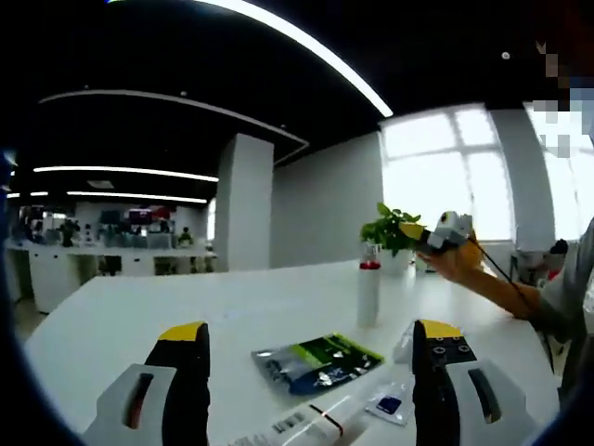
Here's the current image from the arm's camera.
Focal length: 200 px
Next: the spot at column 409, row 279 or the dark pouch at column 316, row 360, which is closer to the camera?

The dark pouch at column 316, row 360.

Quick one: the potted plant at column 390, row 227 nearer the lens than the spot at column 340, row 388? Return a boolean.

False

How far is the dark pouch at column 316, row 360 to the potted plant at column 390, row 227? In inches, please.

33.3 in.

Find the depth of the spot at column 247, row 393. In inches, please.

6.4 in.

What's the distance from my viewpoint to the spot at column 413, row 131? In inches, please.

84.1 in.

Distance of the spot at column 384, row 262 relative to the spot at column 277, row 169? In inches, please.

153.4 in.

